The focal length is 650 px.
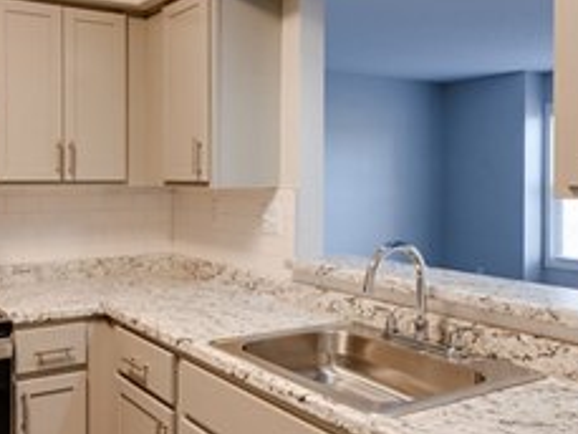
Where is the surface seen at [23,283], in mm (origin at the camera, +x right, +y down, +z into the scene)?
(-1162, 294, 2684)

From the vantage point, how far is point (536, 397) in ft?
5.14

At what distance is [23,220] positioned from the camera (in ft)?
8.99

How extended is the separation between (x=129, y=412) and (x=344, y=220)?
5122mm

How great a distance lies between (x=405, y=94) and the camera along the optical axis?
766cm

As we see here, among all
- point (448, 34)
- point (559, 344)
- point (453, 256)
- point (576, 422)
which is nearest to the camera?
point (576, 422)

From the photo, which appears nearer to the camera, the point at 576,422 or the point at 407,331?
the point at 576,422

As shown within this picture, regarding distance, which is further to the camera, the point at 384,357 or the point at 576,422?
the point at 384,357

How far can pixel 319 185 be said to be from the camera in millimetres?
2612

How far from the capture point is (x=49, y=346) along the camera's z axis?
2.19 meters

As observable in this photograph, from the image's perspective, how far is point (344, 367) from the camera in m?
2.09

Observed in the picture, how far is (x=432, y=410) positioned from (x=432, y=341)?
562 millimetres

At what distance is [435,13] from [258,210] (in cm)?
235

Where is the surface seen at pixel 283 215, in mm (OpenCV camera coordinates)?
(-43, -7, 2606)

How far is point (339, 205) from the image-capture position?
7.11m

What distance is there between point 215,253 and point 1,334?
1114 mm

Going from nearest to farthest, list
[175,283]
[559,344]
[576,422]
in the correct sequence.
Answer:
[576,422] → [559,344] → [175,283]

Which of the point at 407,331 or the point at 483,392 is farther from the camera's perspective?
the point at 407,331

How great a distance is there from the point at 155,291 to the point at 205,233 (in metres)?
0.47

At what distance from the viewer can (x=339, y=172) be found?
7.09 meters

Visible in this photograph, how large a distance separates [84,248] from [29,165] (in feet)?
1.90

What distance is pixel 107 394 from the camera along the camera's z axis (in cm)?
231

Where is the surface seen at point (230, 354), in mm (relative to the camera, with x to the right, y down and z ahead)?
(-167, 362, 1735)
